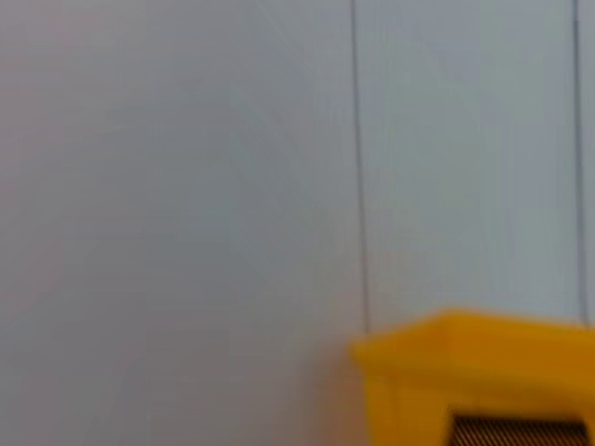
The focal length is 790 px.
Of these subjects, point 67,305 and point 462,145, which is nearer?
point 67,305

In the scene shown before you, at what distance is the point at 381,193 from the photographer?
0.64m

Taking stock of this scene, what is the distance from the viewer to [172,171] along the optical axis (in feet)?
1.56

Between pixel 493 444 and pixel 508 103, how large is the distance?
45.1 cm

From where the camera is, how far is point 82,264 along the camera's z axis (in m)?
0.43

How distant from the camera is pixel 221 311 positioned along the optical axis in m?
0.51

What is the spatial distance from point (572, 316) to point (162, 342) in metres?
0.58

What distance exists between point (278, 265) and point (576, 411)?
20.8 centimetres

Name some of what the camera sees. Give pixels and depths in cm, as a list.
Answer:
- yellow bin [521,378]: 46.7 cm

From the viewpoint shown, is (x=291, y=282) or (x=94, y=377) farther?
(x=291, y=282)

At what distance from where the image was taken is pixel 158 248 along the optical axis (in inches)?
18.47

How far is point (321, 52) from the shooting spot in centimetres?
58.0

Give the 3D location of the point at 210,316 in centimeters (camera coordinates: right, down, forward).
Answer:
(-5.4, 5.8, 50.0)

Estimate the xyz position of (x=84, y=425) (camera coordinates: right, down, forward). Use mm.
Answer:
(-114, 108, 433)

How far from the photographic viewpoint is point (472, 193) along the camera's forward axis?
2.440ft

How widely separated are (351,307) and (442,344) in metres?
0.08

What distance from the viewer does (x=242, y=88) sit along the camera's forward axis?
51.9 cm

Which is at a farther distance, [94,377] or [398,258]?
[398,258]
